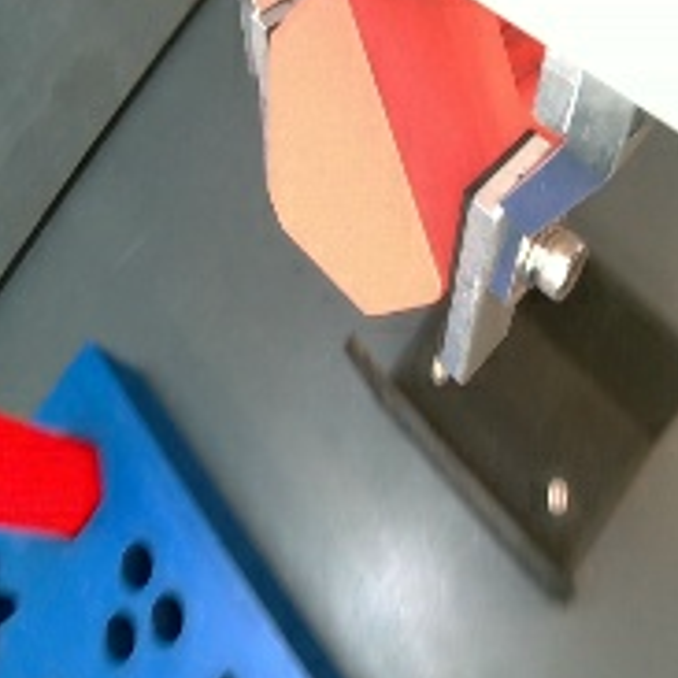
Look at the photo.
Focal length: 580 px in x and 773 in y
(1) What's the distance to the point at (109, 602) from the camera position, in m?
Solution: 0.286 m
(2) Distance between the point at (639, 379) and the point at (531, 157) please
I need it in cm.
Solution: 19.7 cm
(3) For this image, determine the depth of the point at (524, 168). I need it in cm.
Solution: 11.2 cm
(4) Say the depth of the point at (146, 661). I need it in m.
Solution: 0.274 m
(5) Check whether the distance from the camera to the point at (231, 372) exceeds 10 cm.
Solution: Yes
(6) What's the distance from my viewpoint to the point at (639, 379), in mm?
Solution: 274 mm
